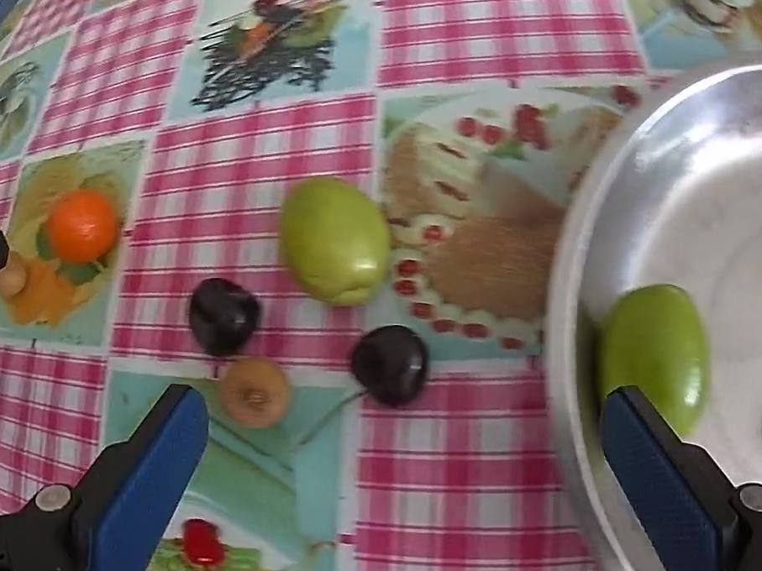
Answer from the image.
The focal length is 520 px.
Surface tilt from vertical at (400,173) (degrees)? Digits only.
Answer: 90
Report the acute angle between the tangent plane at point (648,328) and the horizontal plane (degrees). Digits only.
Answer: 16
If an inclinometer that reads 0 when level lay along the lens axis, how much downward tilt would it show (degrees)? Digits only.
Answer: 68
